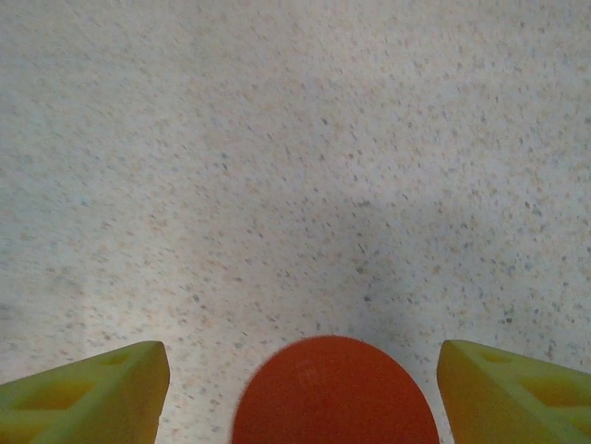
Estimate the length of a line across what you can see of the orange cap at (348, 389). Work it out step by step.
Actual size ≈ 4.1 cm
Endpoints: (246, 389), (419, 389)
Apparent size = 419 − 246 = 173 px
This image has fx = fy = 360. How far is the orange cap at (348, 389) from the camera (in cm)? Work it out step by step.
Distance from the camera = focal length × actual size / apparent size = 360 × 4.1 / 173 = 8.5 cm
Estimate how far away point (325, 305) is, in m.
0.208
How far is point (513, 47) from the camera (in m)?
0.272
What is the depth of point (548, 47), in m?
0.267
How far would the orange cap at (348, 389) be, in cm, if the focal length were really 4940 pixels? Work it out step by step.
Distance from the camera = focal length × actual size / apparent size = 4940 × 4.1 / 173 = 117.1 cm
